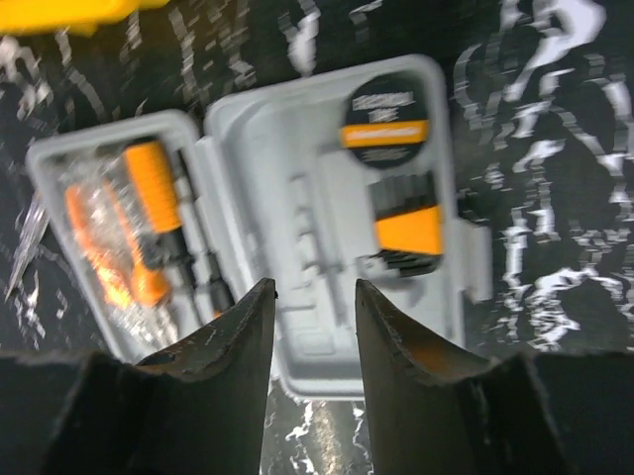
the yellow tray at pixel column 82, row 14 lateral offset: left by 0.122 meters
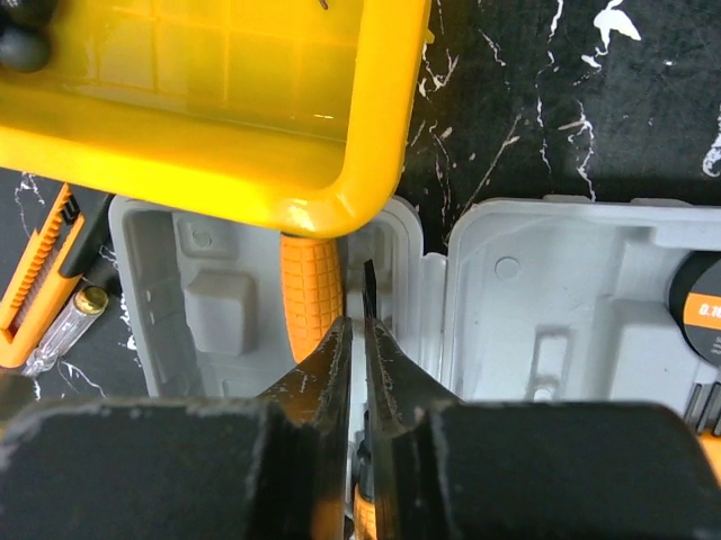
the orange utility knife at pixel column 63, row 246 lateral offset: left by 0.129 meters
